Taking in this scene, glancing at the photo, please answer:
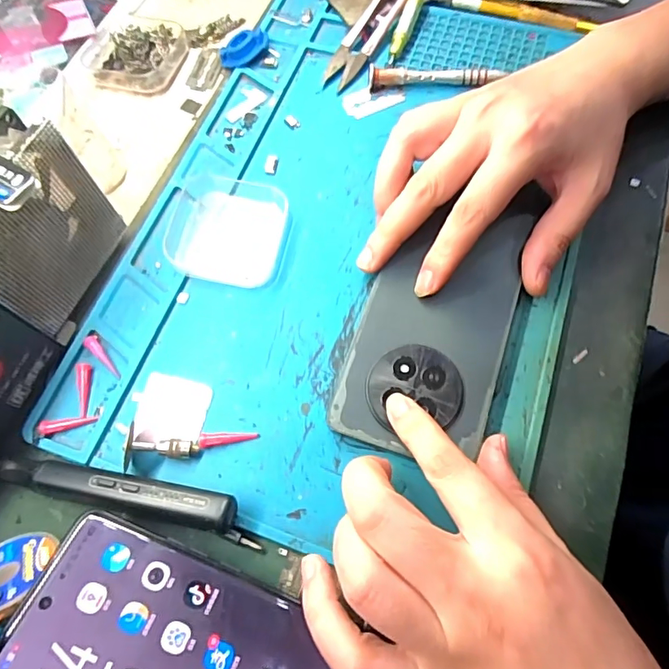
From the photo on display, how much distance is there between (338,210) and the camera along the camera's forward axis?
0.295 metres

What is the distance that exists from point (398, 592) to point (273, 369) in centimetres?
12.9

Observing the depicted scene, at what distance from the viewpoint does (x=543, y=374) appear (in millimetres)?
251

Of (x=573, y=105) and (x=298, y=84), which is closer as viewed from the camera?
(x=573, y=105)

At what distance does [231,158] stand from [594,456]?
0.891ft

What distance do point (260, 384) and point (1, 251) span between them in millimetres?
133

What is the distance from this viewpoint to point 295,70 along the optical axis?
340 mm

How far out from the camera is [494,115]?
23.8 centimetres

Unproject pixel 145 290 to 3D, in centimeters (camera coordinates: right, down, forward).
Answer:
(-10.9, -2.5, 27.8)

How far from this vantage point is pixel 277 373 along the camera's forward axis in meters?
0.258

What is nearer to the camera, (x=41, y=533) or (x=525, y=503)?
(x=525, y=503)

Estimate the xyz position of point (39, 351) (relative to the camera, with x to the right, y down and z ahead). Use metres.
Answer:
(-0.150, 0.009, 0.245)

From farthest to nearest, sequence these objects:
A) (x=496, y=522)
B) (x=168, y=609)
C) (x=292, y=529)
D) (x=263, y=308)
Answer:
(x=263, y=308) → (x=292, y=529) → (x=168, y=609) → (x=496, y=522)

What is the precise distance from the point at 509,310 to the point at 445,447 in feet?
0.307

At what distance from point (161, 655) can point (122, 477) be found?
0.077 metres

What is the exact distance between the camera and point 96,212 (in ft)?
0.866

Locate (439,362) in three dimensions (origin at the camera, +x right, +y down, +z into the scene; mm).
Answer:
(54, 14, 245)

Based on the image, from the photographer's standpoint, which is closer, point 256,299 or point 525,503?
point 525,503

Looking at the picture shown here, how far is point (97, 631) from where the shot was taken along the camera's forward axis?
19.0 centimetres

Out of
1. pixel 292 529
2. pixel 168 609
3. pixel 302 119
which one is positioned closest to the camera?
pixel 168 609

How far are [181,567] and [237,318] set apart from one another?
12.7cm

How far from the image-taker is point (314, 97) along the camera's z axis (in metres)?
0.332

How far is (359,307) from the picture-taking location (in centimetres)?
27.0
